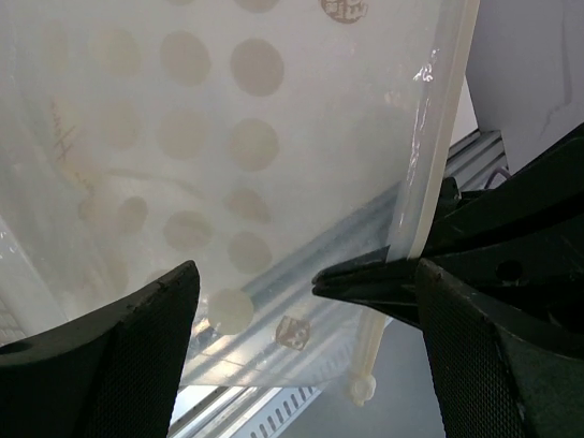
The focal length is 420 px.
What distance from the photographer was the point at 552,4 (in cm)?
62.4

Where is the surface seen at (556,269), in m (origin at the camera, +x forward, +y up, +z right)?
(0.153, -0.019, 0.100)

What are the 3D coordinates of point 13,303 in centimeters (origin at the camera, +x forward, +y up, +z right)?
(20.6, -4.0, -13.4)

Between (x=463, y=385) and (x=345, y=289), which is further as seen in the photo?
(x=345, y=289)

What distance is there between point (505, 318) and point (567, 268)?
0.08 meters

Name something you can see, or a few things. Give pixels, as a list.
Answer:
- clear zip-top bag (178, 118)

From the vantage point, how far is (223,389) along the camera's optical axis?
0.39 m

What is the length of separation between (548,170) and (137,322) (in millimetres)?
162

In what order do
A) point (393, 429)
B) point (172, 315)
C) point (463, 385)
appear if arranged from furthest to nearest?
point (393, 429) > point (172, 315) > point (463, 385)

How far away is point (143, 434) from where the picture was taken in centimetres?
10.1

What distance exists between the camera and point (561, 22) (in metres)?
0.62

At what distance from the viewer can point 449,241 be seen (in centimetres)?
17.8

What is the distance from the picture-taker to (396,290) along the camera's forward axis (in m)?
0.19

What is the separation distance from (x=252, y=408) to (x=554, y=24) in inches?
27.66

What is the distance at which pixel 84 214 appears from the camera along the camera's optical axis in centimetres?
26.7

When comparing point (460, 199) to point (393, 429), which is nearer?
point (460, 199)

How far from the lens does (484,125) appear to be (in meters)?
0.78

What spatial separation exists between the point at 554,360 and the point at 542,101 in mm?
771
